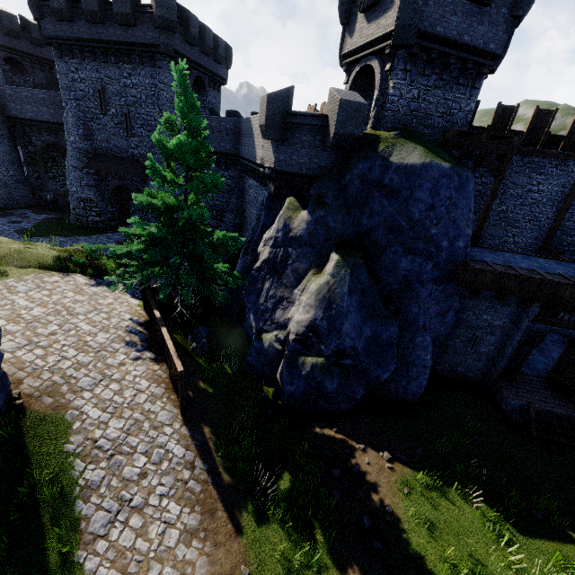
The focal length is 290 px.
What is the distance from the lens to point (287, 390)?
11.9 m

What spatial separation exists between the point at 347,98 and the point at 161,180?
323 inches

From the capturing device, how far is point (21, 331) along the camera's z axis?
10.2 meters

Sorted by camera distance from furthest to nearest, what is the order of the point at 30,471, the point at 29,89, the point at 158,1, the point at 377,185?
1. the point at 29,89
2. the point at 158,1
3. the point at 377,185
4. the point at 30,471

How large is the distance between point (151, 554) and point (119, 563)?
2.23 ft

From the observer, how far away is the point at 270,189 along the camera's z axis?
1529 cm

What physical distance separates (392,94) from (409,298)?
30.0 ft

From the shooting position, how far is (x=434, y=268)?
39.5 ft

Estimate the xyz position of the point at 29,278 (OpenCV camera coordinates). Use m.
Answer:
(-11.68, -0.43, 13.00)

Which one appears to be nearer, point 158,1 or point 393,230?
point 393,230

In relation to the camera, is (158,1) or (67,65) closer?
(158,1)

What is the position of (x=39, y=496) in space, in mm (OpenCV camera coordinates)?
(-6117, 5163, 7105)

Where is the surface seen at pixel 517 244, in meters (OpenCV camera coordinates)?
(14.05, -2.60, 17.53)

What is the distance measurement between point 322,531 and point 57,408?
333 inches

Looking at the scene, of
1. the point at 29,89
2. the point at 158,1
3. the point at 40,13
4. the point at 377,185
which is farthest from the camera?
the point at 29,89

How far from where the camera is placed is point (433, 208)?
11.8m

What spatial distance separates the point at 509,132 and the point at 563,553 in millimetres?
18762

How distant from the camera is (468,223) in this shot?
490 inches

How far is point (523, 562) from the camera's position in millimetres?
7582

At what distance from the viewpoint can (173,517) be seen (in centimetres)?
743

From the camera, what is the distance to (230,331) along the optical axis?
16.0 meters

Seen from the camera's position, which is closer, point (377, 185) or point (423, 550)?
point (423, 550)

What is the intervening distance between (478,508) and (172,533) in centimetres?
899
